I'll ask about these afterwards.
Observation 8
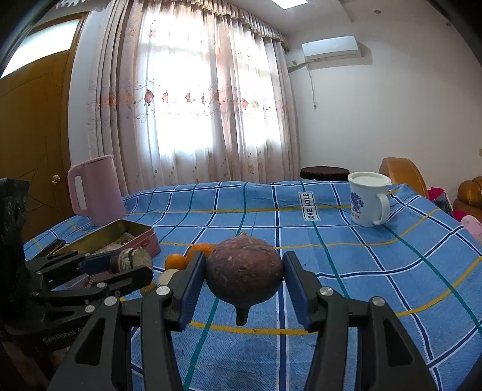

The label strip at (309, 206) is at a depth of 0.418 m.
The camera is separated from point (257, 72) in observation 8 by 1.703 m.
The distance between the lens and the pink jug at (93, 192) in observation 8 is 0.435 m.
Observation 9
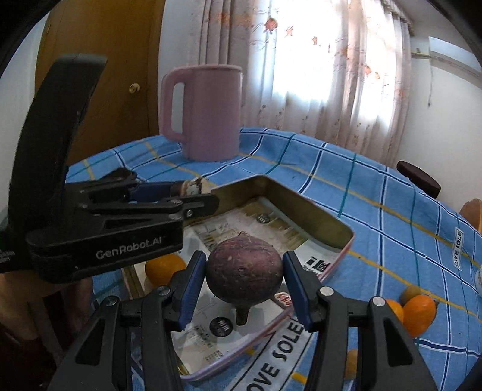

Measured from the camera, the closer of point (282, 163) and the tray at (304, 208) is the tray at (304, 208).
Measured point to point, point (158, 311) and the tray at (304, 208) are 0.190 m apart.
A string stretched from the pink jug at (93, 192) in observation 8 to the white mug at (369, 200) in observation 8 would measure 0.721 m.
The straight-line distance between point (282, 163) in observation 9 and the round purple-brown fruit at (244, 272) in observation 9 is 0.331 m.
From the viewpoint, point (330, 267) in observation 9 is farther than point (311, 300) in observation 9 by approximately 0.059 m.
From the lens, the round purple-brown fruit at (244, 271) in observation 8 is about 0.097 m away.
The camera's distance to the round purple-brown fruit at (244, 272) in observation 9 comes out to 0.096 m.
